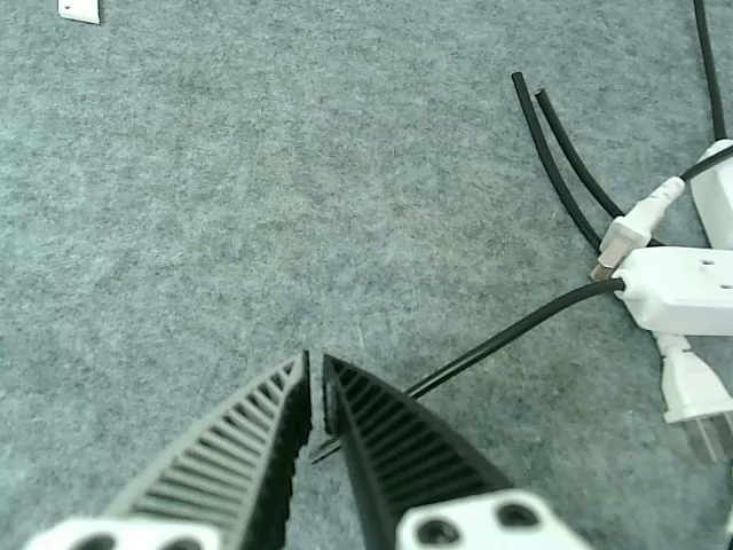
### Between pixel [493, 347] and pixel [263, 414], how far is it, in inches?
About 3.9 inches.

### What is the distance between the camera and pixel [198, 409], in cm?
About 18.5 centimeters.

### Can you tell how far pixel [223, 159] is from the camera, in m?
About 0.232 meters.

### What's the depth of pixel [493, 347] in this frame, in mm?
About 177 millimeters.

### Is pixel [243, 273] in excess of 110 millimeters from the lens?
Yep.

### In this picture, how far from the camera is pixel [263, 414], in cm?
About 10.4 centimeters.

